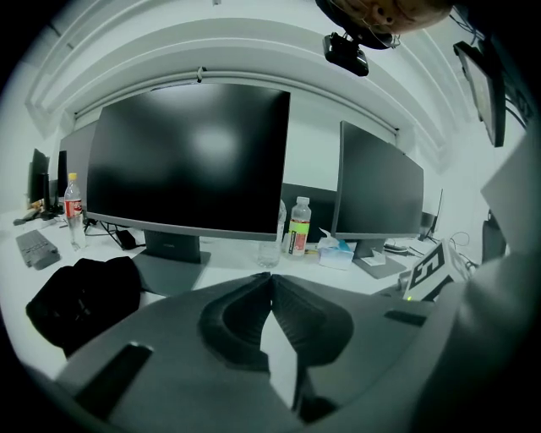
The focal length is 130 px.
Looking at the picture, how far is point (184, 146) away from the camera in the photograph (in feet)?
0.65

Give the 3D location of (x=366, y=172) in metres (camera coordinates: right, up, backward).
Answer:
(0.270, 0.118, -0.301)

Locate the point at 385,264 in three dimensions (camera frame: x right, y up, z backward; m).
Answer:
(0.439, -0.189, -0.370)

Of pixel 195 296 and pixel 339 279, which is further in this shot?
pixel 339 279

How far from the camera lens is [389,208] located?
332mm

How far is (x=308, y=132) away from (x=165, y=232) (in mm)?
885

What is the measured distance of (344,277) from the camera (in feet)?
1.05

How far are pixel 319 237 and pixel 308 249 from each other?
8.3cm

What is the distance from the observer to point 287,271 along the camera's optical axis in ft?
1.14

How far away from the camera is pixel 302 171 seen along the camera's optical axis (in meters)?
0.75

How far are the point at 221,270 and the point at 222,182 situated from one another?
0.23m

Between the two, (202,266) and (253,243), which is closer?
(202,266)

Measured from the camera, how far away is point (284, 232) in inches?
19.29

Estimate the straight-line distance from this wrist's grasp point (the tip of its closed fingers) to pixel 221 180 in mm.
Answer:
186

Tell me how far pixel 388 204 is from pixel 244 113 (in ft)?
1.57

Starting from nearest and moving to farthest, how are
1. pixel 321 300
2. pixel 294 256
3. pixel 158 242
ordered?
pixel 321 300, pixel 158 242, pixel 294 256

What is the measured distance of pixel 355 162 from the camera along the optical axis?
292 mm

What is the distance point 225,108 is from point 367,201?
1.367 ft

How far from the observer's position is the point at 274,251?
13.72 inches

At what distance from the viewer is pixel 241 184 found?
0.740 ft

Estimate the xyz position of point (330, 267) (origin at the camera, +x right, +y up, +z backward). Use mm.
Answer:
(194, -171, -372)

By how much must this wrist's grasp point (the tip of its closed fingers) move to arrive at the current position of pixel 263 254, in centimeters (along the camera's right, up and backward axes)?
(-2.8, -5.9, -23.8)

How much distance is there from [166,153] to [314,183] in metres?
0.77

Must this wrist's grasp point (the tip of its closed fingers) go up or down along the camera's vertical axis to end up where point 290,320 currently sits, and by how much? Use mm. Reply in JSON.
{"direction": "down", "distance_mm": 24}

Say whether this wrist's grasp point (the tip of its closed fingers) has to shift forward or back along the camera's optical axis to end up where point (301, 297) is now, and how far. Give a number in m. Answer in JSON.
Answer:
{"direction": "back", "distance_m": 0.041}

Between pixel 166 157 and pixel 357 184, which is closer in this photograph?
pixel 166 157

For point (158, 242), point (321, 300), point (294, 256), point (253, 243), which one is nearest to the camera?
point (321, 300)
